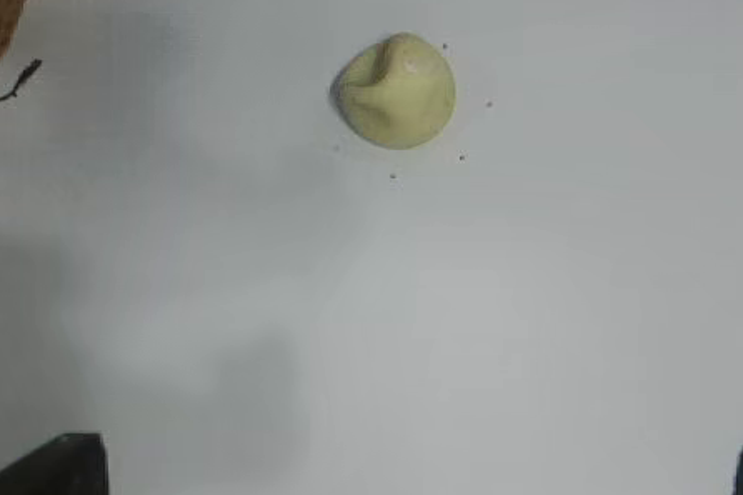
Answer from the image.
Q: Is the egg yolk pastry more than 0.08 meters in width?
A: No
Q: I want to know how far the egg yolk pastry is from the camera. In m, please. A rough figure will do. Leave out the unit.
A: 0.42
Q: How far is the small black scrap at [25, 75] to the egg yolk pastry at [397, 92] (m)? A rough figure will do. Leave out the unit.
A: 0.20
